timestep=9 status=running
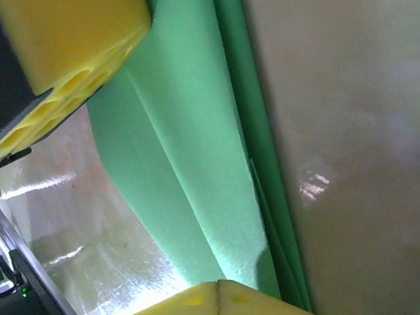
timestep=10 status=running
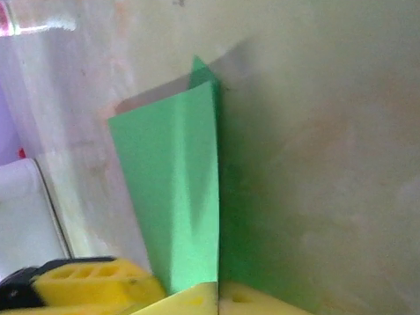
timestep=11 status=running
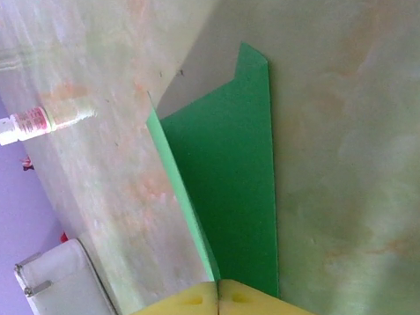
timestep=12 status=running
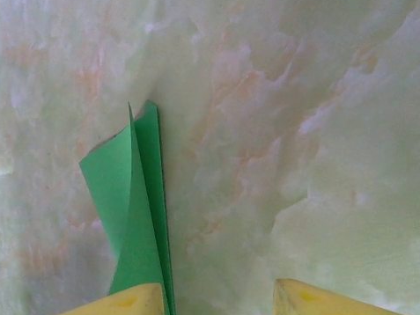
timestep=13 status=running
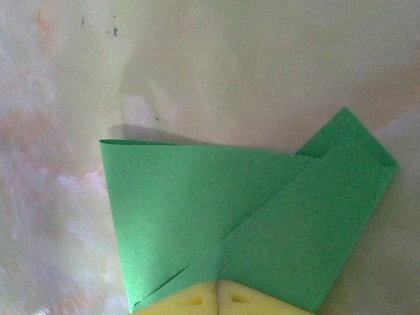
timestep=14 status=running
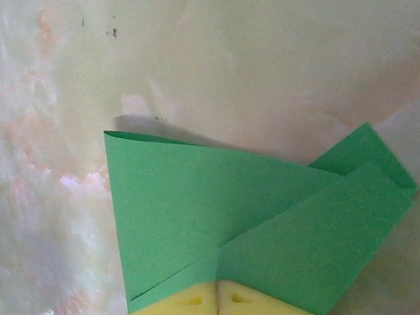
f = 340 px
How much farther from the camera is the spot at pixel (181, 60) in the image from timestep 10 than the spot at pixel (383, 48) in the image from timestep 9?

46 millimetres

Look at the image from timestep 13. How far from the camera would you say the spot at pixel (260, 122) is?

approx. 74 millimetres

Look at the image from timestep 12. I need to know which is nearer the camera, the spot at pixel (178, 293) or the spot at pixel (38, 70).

the spot at pixel (178, 293)

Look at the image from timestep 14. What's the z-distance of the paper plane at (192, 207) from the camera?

approx. 91 millimetres

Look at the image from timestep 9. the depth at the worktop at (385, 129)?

approx. 60 millimetres

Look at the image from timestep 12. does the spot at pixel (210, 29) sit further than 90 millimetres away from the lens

yes

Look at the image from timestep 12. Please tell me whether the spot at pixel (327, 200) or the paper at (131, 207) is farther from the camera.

the paper at (131, 207)

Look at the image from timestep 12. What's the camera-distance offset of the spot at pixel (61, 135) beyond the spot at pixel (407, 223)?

approx. 143 millimetres

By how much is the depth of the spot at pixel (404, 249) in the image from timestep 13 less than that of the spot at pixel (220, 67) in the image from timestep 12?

110 millimetres

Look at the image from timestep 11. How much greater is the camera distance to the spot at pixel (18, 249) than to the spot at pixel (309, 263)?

approx. 545 millimetres

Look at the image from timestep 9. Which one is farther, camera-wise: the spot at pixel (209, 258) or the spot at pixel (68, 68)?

the spot at pixel (209, 258)

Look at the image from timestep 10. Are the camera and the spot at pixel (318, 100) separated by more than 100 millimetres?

no

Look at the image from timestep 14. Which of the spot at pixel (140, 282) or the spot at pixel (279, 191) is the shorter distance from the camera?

the spot at pixel (279, 191)

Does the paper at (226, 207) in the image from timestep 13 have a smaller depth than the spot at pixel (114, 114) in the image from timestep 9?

yes

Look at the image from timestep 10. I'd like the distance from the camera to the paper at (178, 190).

approx. 124 millimetres

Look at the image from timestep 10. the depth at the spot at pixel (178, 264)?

approx. 140 millimetres

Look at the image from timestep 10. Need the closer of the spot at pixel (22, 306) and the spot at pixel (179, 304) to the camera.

the spot at pixel (179, 304)

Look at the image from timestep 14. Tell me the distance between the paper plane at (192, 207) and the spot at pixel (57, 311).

approx. 150 millimetres

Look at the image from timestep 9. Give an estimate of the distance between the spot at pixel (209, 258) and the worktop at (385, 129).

approx. 72 millimetres

